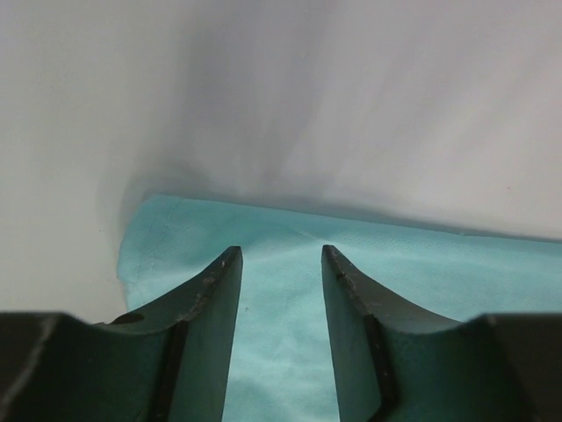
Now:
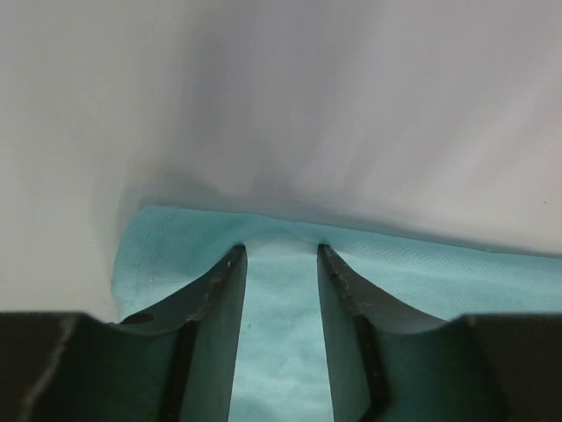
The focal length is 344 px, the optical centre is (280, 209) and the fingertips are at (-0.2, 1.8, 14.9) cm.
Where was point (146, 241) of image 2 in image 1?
[150, 227]
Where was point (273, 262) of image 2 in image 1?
[270, 248]
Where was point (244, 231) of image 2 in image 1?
[243, 218]
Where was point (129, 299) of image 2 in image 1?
[132, 280]
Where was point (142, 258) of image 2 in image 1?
[146, 242]
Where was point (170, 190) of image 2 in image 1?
[173, 181]
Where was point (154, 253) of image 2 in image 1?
[158, 239]
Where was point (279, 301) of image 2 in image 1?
[274, 284]
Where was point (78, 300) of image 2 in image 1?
[84, 281]
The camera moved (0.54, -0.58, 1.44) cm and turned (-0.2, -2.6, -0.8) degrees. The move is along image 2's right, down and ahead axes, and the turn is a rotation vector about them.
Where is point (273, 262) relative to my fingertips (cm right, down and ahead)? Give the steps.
In image 1: (270, 248)
Lens distortion: small
Corrected for the turn = (270, 248) rotated by (0.2, 2.6, 0.8) degrees = (285, 247)
Shift in y = 247 - 262 = -15 px
Pixels from centre = 247 - 209 = 38 px
Depth = (focal length * move down - pixels from centre * move ahead) / shift = (344 * (-0.58) - 38 * 1.44) / (-15) = (-199.52 - 54.72) / (-15) = -254.24 / (-15) = 16.9 cm
Right of the camera = (x - centre x) * depth / focal length = (273 - 280) * 16.9 / 344 = -0.3 cm
Down from the camera = (y - centre y) * depth / focal length = (262 - 209) * 16.9 / 344 = 2.6 cm
From the fingertips = (right, down, depth) - fingertips = (-0.3, 2.6, 16.9) - (-0.2, 1.8, 14.9) = (-0.1, 0.8, 2.0) cm
Would the fingertips close on that exact spot? no
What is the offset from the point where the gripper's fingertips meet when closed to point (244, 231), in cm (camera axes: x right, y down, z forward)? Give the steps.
In image 1: (243, 218)
Lens distortion: small
Corrected for the turn = (243, 218) rotated by (0.2, 2.6, 0.8) degrees = (259, 216)
Shift in x = 259 - 244 = 15 px
Pixels from centre = 259 - 280 = -21 px
Depth = (focal length * move right - pixels from centre * move ahead) / shift = (344 * 0.54 - (-21) * 1.44) / 15 = (185.76 - (-30.24)) / 15 = 216 / 15 = 14.4 cm
Right of the camera = (x - centre x) * depth / focal length = (244 - 280) * 14.4 / 344 = -1.5 cm
Down from the camera = (y - centre y) * depth / focal length = (231 - 209) * 14.4 / 344 = 0.9 cm
From the fingertips = (right, down, depth) - fingertips = (-1.5, 0.9, 14.4) - (-0.2, 1.8, 14.9) = (-1.3, -0.9, -0.5) cm
Would the fingertips close on that exact spot? yes
